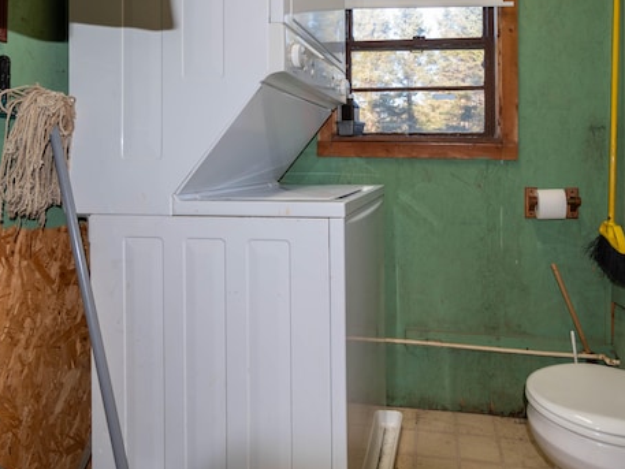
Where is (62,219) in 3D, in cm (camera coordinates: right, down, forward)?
(-75, -5, 157)

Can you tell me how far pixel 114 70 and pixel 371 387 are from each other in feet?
4.24

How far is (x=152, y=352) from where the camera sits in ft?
4.81

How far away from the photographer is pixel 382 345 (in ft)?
6.96

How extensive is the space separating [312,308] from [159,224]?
0.47 meters

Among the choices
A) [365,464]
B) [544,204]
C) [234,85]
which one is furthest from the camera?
[544,204]

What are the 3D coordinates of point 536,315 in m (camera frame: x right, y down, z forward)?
(0.96, 0.34, 2.29)

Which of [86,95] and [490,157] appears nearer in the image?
[86,95]

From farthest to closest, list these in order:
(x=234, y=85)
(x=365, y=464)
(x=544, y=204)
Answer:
(x=544, y=204) → (x=365, y=464) → (x=234, y=85)

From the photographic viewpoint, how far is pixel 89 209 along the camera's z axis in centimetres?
147

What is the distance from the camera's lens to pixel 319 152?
2.36 metres

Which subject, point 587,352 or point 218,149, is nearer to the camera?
point 218,149

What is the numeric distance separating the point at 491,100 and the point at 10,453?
2.15 m

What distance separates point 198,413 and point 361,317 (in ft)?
1.78

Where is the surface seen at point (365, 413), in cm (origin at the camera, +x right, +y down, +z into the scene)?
(17, 58, 173)

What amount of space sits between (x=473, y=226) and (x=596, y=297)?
58 cm

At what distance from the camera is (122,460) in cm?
126

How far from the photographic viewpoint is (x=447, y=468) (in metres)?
2.04

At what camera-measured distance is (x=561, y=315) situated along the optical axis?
89.5 inches

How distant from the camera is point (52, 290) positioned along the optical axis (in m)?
1.54

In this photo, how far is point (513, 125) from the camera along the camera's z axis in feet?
7.28

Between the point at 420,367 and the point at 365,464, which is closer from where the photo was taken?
the point at 365,464

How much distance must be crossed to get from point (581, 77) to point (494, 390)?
138 centimetres
